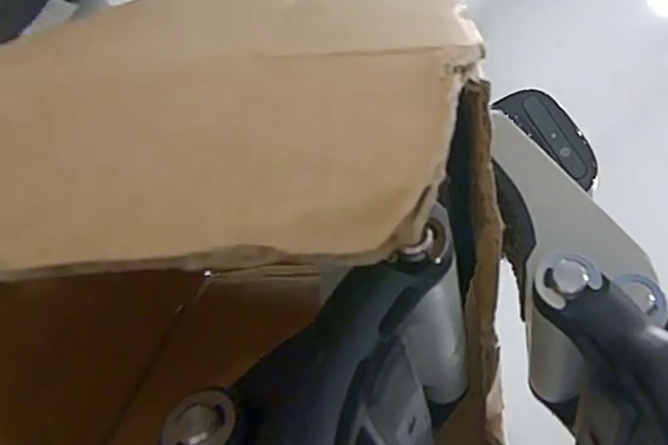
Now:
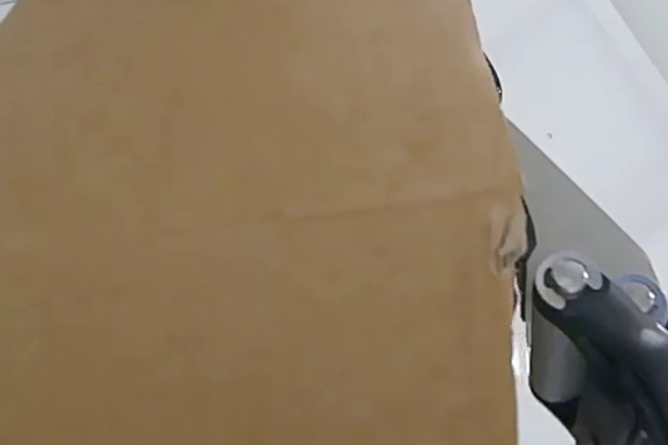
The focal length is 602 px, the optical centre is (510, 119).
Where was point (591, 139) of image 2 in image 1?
out of view
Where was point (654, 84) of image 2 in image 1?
out of view
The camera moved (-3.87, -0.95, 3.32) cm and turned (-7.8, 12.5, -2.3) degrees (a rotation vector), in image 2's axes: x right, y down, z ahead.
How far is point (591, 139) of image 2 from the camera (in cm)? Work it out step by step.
Same point in image 1: out of view, so can't triangulate
Depth by eye ~ 512.2 cm
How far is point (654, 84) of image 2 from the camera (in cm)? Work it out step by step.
Same point in image 1: out of view, so can't triangulate
Depth by eye ~ 495.4 cm
